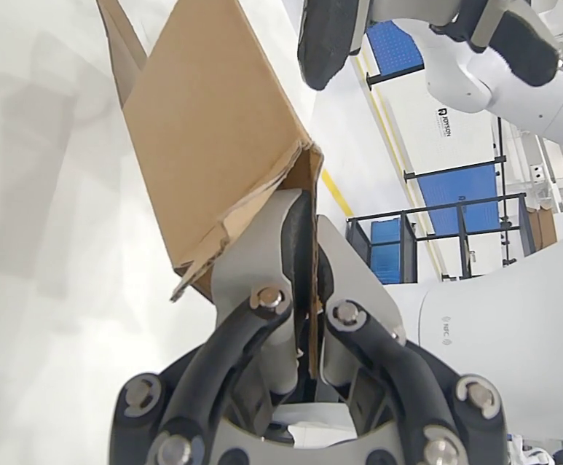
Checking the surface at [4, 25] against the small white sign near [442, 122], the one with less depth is the surface at [4, 25].
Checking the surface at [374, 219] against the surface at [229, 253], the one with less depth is the surface at [229, 253].
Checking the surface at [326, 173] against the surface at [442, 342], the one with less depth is the surface at [442, 342].
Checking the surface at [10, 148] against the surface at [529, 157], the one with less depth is the surface at [10, 148].
